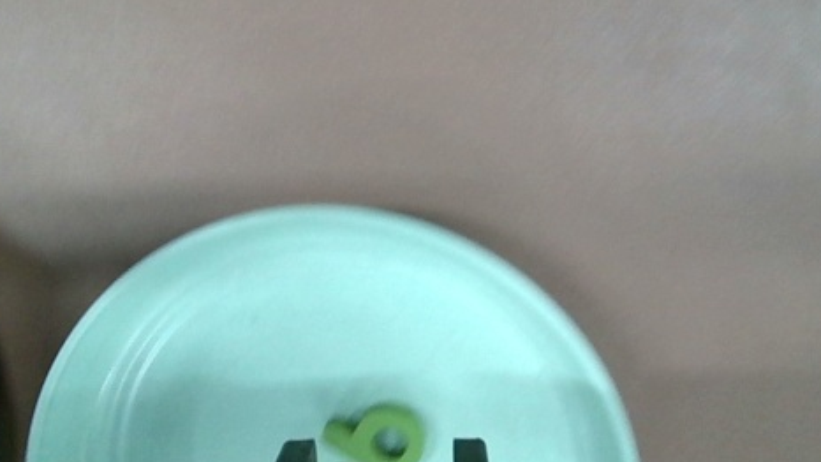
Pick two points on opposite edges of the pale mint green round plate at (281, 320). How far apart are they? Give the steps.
Real span ~ 18.2 cm
Opposite edges: (44, 388), (606, 372)
Apparent span = sqrt((606 - 44)**2 + (388 - 372)**2) = 562 px
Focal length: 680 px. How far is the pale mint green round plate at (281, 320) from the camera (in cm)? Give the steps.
Distance = focal length * real span / apparent span = 680 * 18.2 / 562 = 22.0 cm
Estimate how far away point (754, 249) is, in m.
0.229
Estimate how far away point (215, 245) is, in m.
0.217
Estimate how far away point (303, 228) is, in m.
0.219
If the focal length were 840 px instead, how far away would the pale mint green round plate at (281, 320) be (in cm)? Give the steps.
Distance = focal length * real span / apparent span = 840 * 18.2 / 562 = 27.2 cm
